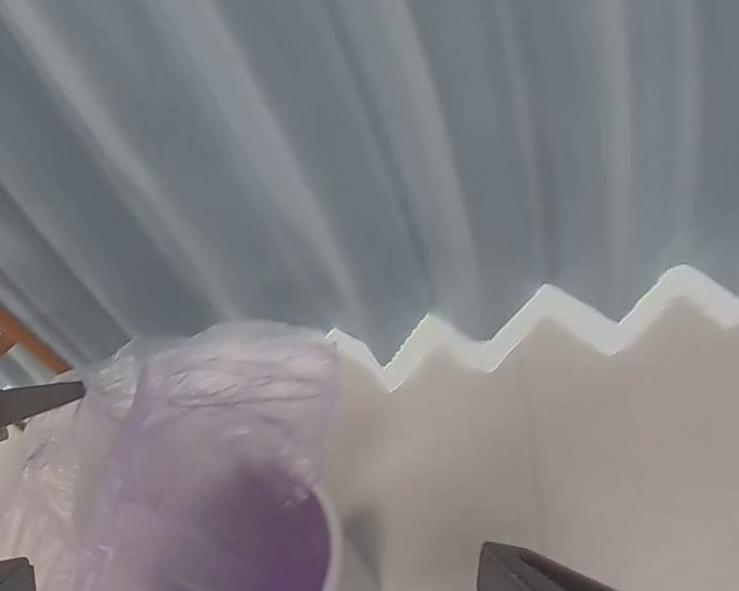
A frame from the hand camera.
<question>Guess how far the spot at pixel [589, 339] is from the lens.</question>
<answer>74.6 cm</answer>
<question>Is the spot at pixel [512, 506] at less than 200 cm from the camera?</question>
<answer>yes</answer>
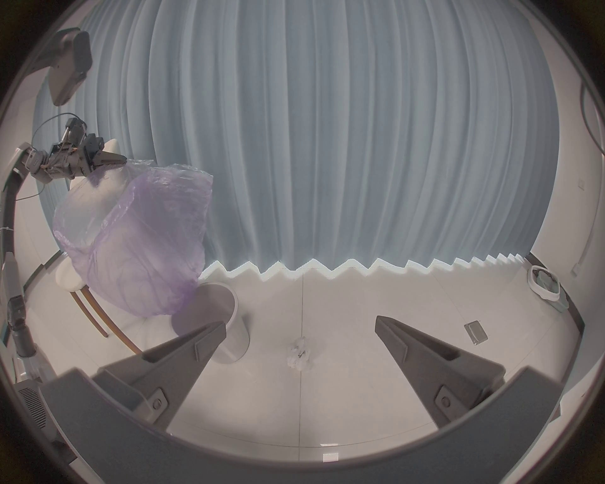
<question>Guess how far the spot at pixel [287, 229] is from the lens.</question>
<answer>72.2 cm</answer>
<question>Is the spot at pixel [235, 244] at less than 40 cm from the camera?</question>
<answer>no</answer>
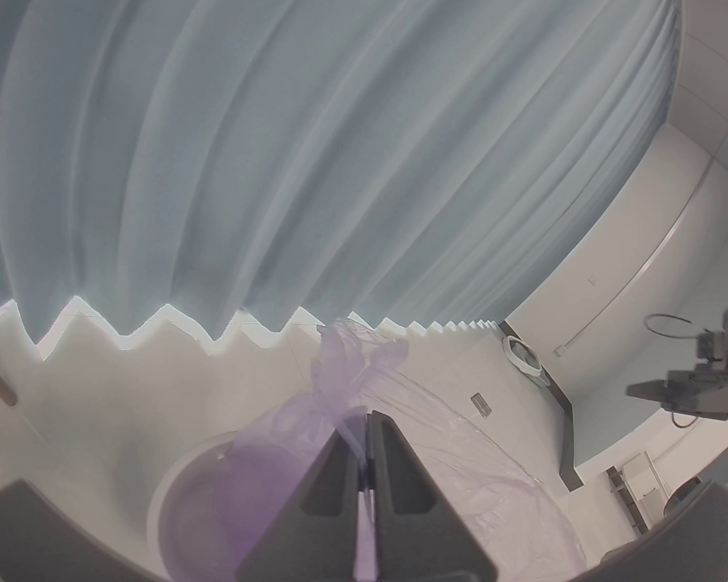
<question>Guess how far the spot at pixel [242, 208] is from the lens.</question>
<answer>37.1 cm</answer>
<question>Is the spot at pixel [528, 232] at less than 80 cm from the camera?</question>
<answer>no</answer>
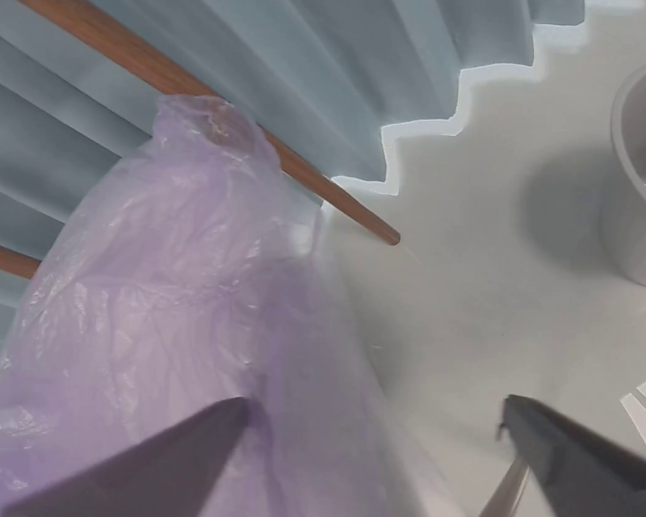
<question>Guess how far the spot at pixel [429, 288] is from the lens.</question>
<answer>51.7 cm</answer>
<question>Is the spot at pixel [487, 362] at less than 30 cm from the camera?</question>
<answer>no</answer>
